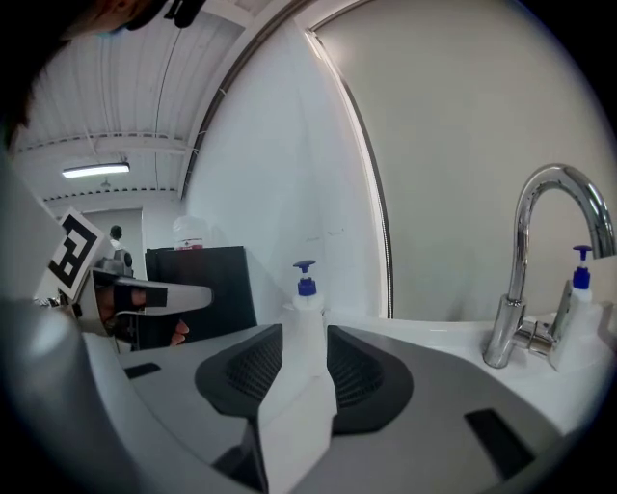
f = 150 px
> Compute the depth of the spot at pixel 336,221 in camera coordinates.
324 millimetres
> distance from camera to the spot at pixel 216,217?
914 millimetres
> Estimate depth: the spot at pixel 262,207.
517 millimetres
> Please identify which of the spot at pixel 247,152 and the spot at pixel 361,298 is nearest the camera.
the spot at pixel 361,298
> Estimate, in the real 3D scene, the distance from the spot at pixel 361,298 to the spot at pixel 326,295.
94 millimetres
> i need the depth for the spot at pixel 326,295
367 millimetres
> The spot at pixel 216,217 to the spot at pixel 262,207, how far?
624 millimetres
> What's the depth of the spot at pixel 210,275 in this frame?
511 millimetres
